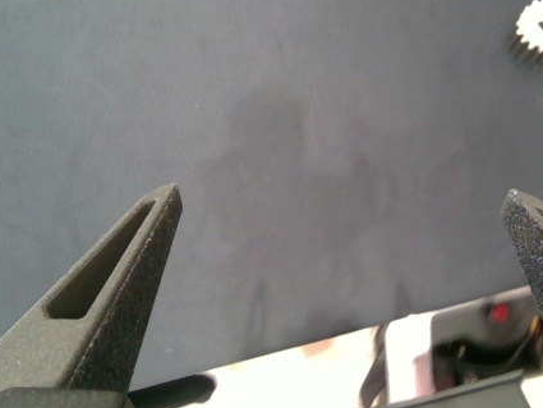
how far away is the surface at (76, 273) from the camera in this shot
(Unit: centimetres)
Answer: About 8.9 centimetres from the camera.
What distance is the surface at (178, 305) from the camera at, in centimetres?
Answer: The depth is 32.9 centimetres.
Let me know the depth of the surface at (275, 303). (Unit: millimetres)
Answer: Maybe 321 millimetres.
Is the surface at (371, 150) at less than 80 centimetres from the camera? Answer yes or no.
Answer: Yes.
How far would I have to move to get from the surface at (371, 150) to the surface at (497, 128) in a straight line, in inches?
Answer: About 4.1 inches.
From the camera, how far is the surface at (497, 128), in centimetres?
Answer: The camera is 32.4 centimetres from the surface at (497, 128).
